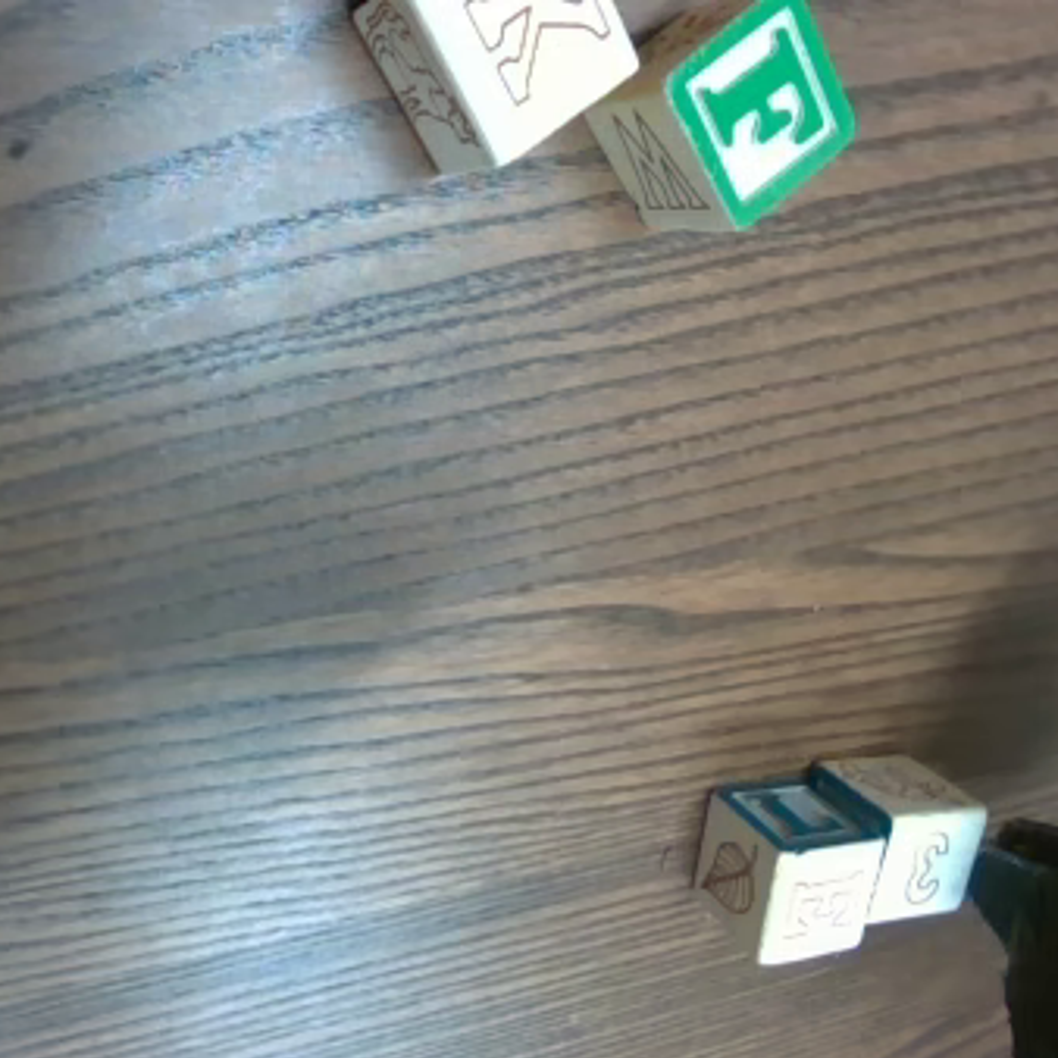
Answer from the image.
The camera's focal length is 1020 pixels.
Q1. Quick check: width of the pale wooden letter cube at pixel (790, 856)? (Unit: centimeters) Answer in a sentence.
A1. The pale wooden letter cube at pixel (790, 856) measures 4.3 centimeters across.

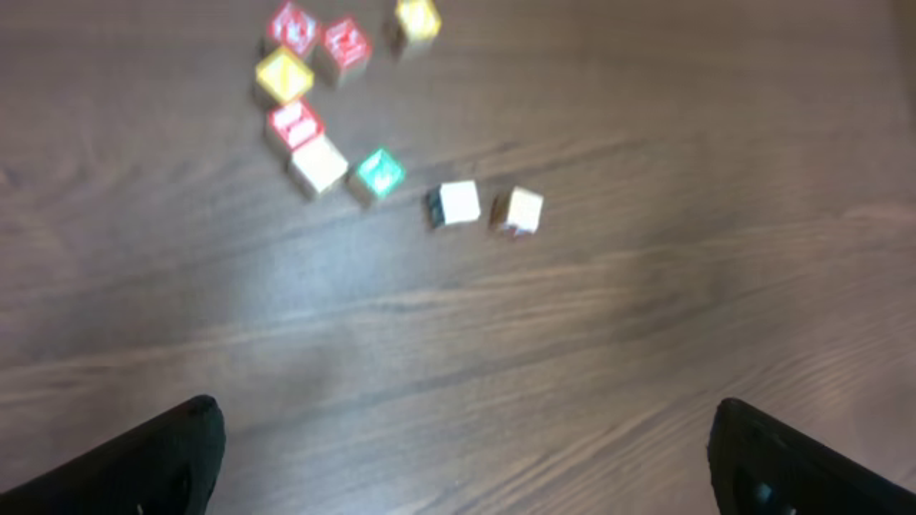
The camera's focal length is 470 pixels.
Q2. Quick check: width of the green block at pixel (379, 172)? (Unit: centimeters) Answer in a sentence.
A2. The green block at pixel (379, 172) measures 3.0 centimeters across.

